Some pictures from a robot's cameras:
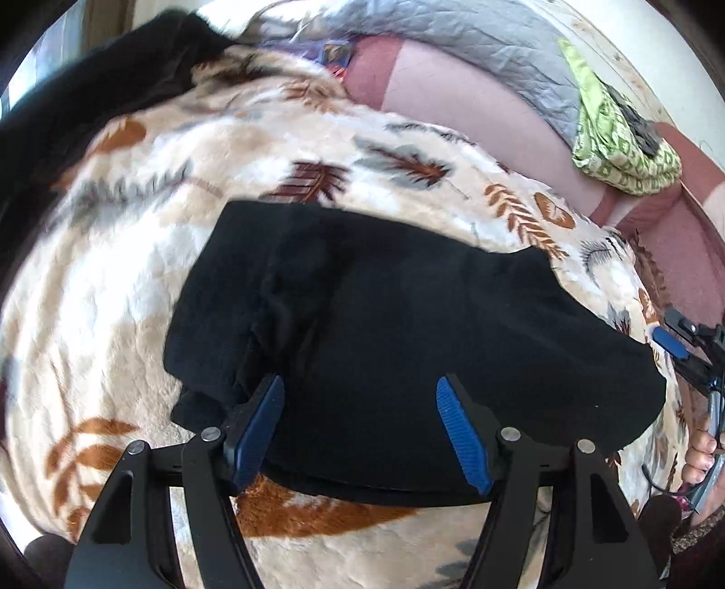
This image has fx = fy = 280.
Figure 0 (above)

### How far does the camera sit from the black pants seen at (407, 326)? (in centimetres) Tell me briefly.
Roughly 15.0 centimetres from the viewpoint.

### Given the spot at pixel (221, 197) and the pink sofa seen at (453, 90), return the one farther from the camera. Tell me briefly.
The pink sofa seen at (453, 90), by depth.

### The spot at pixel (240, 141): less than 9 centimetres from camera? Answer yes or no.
no

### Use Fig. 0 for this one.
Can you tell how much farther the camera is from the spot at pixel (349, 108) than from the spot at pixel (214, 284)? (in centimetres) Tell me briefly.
It's 27.4 centimetres deeper.

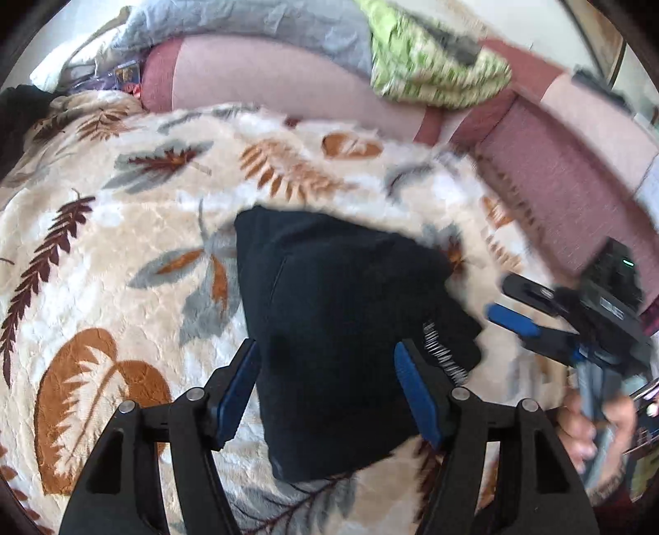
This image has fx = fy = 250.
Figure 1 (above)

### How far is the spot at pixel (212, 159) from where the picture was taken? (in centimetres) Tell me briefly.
27.6 centimetres or so.

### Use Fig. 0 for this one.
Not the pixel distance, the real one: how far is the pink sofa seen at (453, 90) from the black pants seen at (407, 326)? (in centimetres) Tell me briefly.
About 52.6 centimetres, straight-line.

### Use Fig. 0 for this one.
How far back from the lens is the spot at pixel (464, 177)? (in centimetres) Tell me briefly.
Somewhere near 33.3 centimetres.

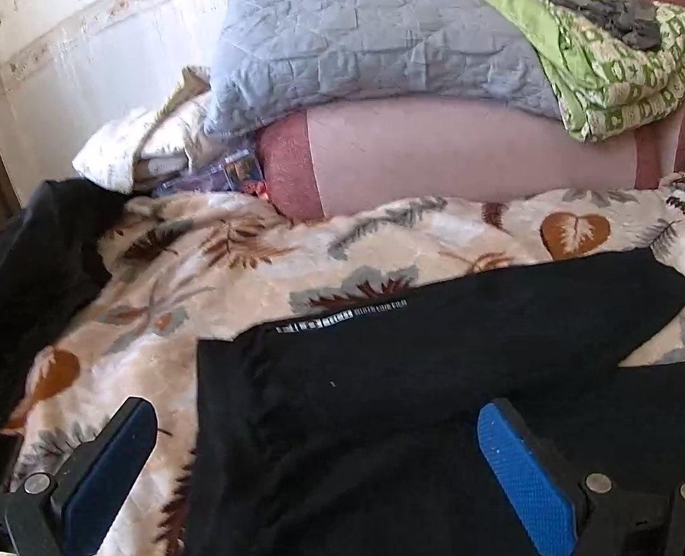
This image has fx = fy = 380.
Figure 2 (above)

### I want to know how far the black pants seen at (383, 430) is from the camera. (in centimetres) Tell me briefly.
Roughly 24.5 centimetres from the viewpoint.

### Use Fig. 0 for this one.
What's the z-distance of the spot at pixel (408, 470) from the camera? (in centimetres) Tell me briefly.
11.3 centimetres or so.

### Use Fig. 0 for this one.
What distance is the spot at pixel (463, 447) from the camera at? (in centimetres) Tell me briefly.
Roughly 7.7 centimetres.

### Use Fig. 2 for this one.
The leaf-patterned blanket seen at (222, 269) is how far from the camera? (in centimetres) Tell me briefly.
Looks like 47.8 centimetres.

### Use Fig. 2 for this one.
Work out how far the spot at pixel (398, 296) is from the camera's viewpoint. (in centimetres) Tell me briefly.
About 38.9 centimetres from the camera.

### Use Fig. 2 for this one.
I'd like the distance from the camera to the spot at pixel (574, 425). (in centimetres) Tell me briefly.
I'd say 22.5 centimetres.

